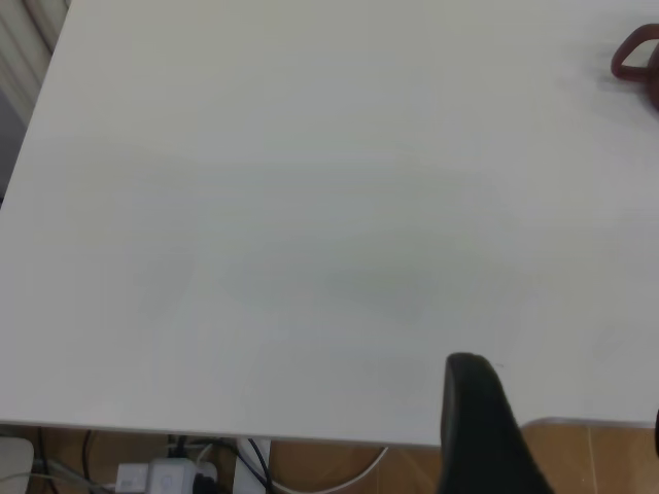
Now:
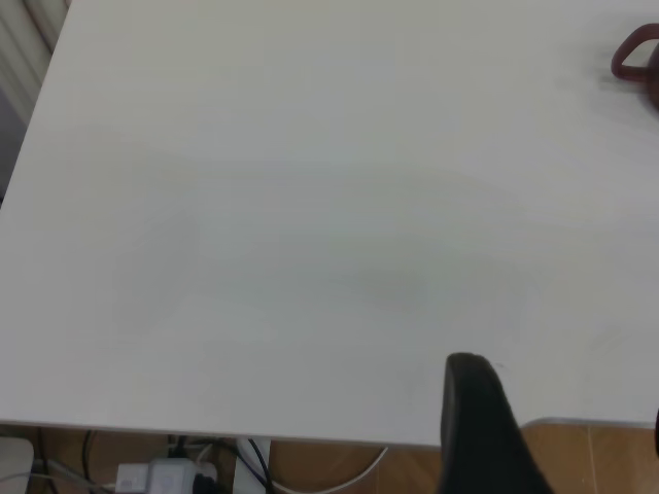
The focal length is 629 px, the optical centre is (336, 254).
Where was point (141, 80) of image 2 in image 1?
[141, 81]
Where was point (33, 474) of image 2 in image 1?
[33, 474]
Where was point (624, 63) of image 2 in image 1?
[624, 63]
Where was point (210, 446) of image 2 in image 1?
[210, 445]
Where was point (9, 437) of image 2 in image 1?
[9, 438]
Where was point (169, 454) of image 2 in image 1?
[169, 454]
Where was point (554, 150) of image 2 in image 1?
[554, 150]
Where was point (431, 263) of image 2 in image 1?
[432, 264]
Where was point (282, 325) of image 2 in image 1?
[283, 325]
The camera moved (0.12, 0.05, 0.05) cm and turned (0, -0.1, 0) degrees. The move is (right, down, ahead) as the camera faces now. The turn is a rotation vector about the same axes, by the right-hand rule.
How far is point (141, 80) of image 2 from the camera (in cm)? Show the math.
Match in image 1: (141, 81)
Lens distortion: small
With the camera's turn undone = (141, 81) rotated by (0, 0.1, 0) degrees = (142, 81)
Parallax in x = 142 - 141 = 1 px, too small to triangulate
Estimated depth ≈ 58.9 cm
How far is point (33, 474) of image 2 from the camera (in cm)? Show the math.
Match in image 1: (33, 474)
Lens distortion: small
With the camera's turn undone = (33, 474) rotated by (0, 0.1, 0) degrees = (34, 474)
Parallax in x = 34 - 33 = 1 px, too small to triangulate
Estimated depth ≈ 110.6 cm
